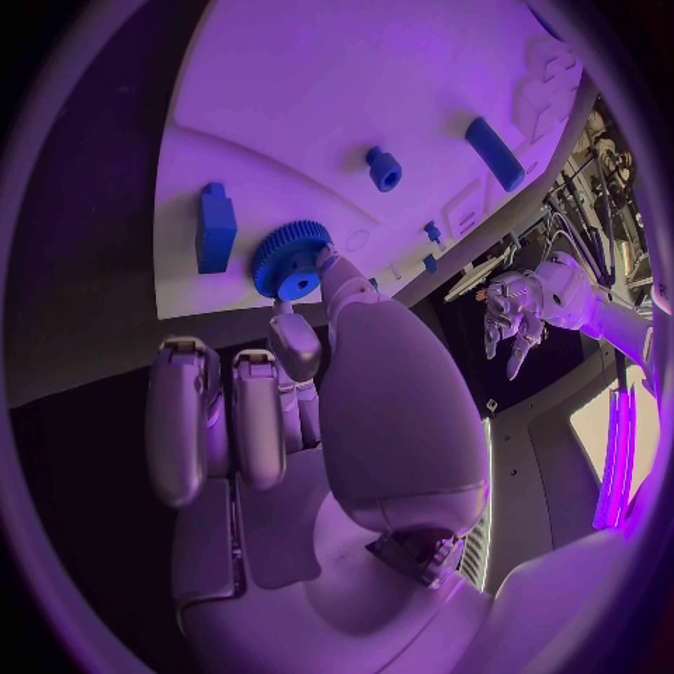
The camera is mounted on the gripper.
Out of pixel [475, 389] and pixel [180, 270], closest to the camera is pixel [180, 270].
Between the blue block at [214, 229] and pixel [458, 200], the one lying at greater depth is pixel [458, 200].
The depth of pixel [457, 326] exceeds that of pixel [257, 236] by two hundred fifty-four centimetres.
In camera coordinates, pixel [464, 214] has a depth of eighteen centimetres.
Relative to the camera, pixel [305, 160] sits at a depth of six centimetres.
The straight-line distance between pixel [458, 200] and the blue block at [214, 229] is twenty-one centimetres.
